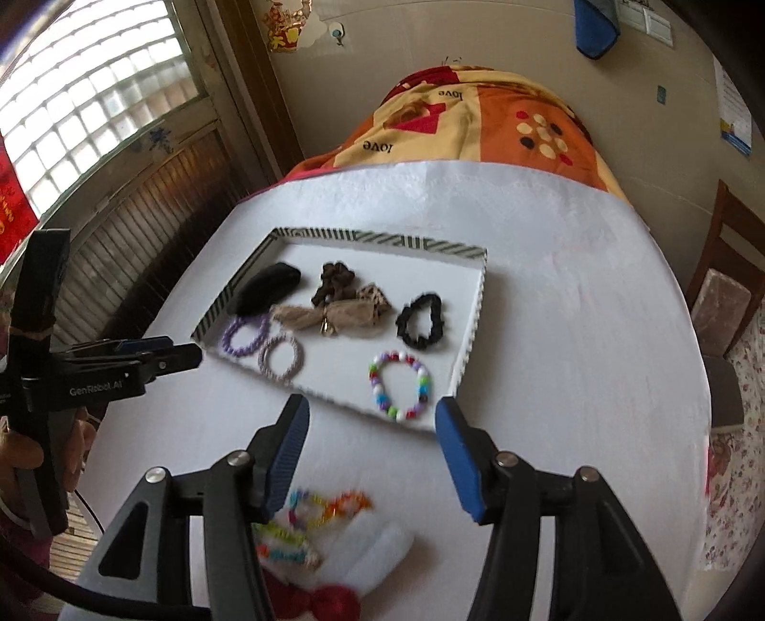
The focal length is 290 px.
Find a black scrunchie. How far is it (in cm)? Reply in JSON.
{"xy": [429, 298], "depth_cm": 32.9}
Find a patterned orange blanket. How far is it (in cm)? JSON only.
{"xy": [444, 112], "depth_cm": 43.1}
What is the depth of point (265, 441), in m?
0.09
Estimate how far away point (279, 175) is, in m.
0.77
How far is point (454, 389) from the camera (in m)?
0.24
